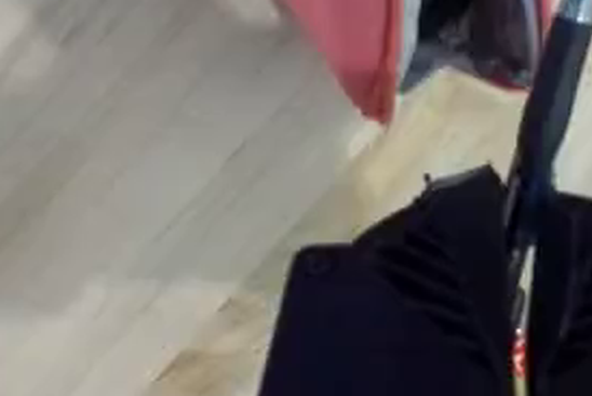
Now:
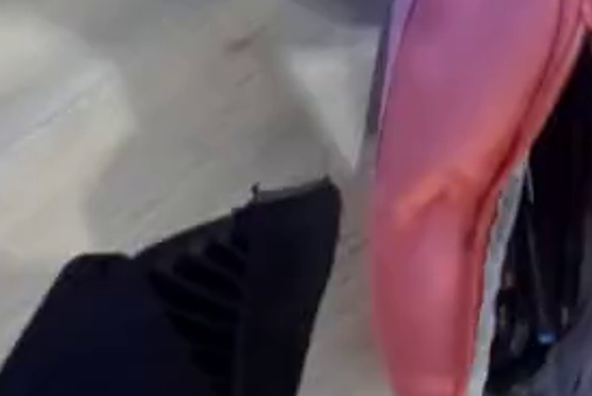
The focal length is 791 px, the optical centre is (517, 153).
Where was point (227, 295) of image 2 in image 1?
on the gripper
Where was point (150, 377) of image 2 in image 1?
on the gripper
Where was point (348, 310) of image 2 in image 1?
out of view
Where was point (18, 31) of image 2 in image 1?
out of view
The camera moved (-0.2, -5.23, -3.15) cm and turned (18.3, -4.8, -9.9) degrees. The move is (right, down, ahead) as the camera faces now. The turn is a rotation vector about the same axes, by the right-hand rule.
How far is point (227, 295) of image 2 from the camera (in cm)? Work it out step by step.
In image 1: it moves with the camera, so can't triangulate
Depth ≈ 14.6 cm
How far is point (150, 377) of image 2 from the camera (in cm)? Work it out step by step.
In image 1: it moves with the camera, so can't triangulate
Depth ≈ 12.0 cm
